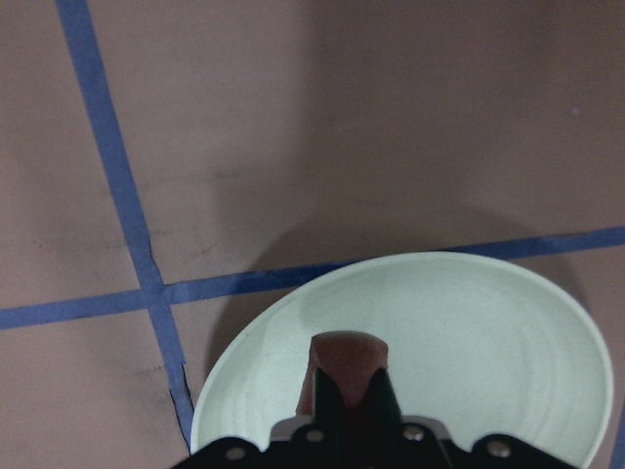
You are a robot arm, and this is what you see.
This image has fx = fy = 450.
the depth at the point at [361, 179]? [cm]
About 18.7 cm.
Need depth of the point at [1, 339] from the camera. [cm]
About 20.3 cm.
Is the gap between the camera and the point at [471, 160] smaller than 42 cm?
Yes.
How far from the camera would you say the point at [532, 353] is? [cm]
About 22.2 cm.
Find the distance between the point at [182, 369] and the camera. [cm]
About 21.6 cm.
